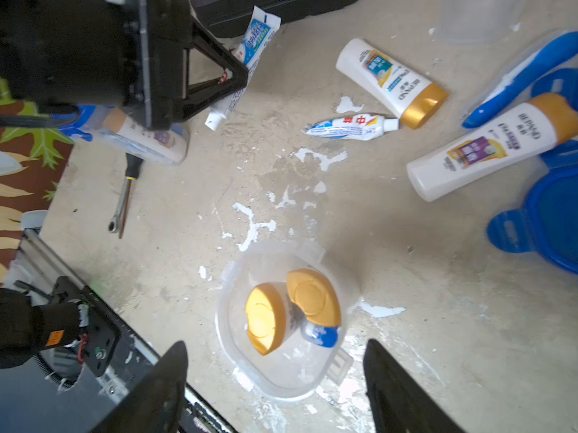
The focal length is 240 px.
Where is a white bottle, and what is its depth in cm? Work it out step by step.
Pixel: (540, 122)
Opposite edges: (483, 124), (503, 166)
Size in pixels = sqrt((503 - 483)**2 + (166 - 124)**2) = 47 px
Real size ~ 3.7 cm
Distance = focal length * real size / size in pixels = 240 * 3.7 / 47 = 18.9 cm
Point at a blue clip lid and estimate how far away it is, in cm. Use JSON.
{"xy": [560, 232], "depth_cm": 19.2}
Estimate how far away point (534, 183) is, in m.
0.207
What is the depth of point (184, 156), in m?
0.387
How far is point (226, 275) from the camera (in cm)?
32.0
